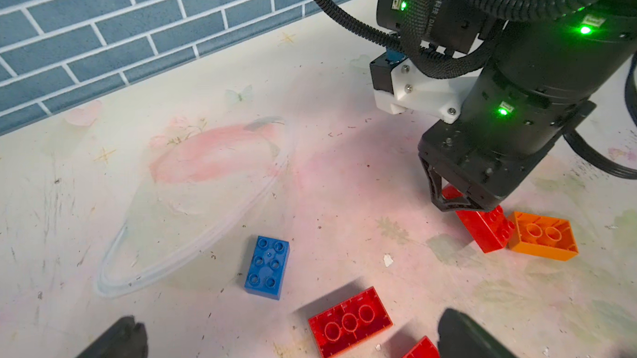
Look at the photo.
Could you check whether the upside-down red brick at (351, 322) is right or left of the gripper in this image?
Answer: Right.
If the robot picked up the upside-down red brick at (351, 322), which way would it have to carry it in the image to reach the blue brick at (267, 267), down or up?
Answer: Up.
Holding the blue brick at (267, 267) in place, does the gripper have to shift left to align with it horizontally?
Answer: Yep.
